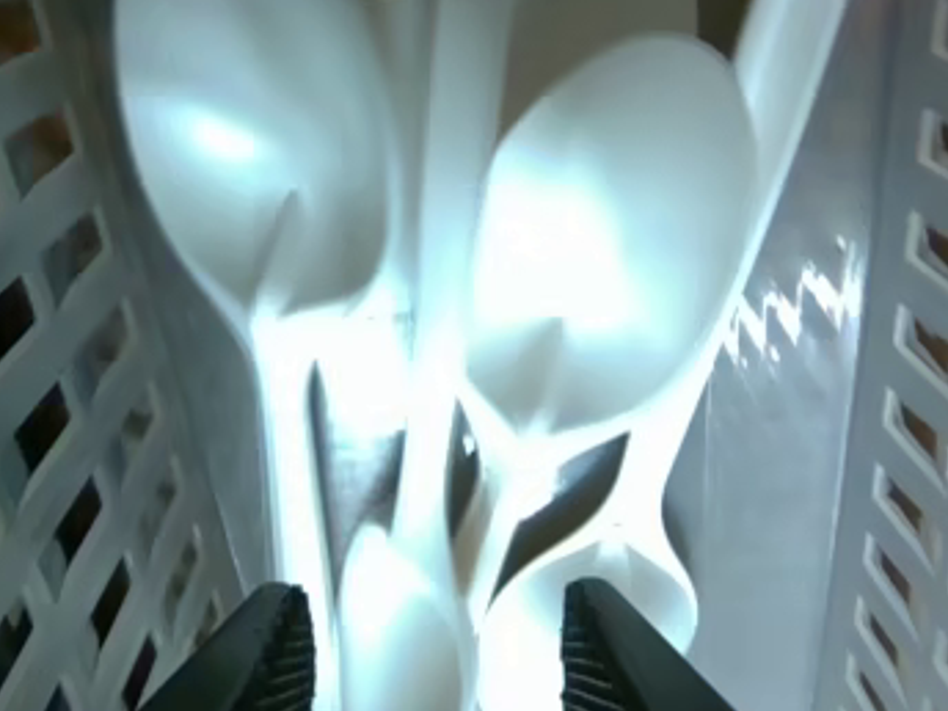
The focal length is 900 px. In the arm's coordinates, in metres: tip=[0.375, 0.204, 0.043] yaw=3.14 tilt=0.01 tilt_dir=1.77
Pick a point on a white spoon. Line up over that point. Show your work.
White spoon: at (260, 133)
Spot straight below the gripper: (421, 451)
Gap right in the picture: about -0.020 m
Gap up in the picture: about 0.047 m
Picture right, in the arm's axes = (cos(yaw), sin(yaw)) = (cos(3.14), sin(3.14)) = (-1.000, 0.002)
Picture up, in the arm's axes = (-sin(yaw), cos(yaw)) = (-0.002, -1.000)
Move = gap right * picture right + gap up * picture up = -0.020 * (-1.000, 0.002) + 0.047 * (-0.002, -1.000) = (0.020, -0.047) m
Goal = tip + move = (0.375, 0.204) + (0.020, -0.047) = (0.395, 0.157) m
Distance to move = sqrt(0.020^2 + (-0.047)^2) = 0.051 m
Lined up before moving (within 0.02 m)? 0.051 >= 0.02, so no
